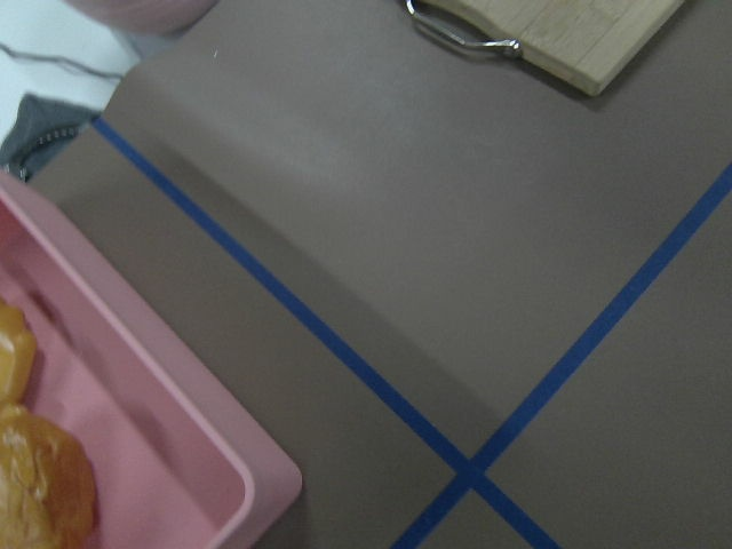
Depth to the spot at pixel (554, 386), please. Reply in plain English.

The spot at pixel (554, 386) sits about 0.30 m away.

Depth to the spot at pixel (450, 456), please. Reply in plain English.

The spot at pixel (450, 456) sits about 0.30 m away.

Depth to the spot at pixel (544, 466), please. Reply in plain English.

The spot at pixel (544, 466) sits about 0.29 m away.

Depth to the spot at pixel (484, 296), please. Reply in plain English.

The spot at pixel (484, 296) sits about 0.32 m away.

